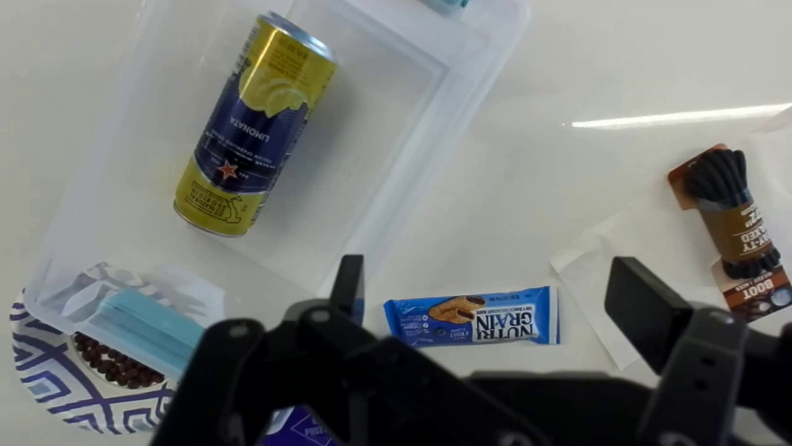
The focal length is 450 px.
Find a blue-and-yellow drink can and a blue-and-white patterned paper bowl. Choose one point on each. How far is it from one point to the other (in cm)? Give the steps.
Blue-and-yellow drink can: at (284, 69), depth ≈ 28.1 cm
Blue-and-white patterned paper bowl: at (100, 406), depth ≈ 38.6 cm
Offset in the image plane ≈ 31.0 cm
Depth offset = 38.6 - 28.1 = 10.5 cm
Distance = √(offset in the image plane² + depth offset²) = √(31.0² + 10.5²) = 32.7 cm
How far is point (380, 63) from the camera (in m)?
0.335
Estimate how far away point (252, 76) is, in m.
0.281
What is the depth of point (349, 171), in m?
0.354
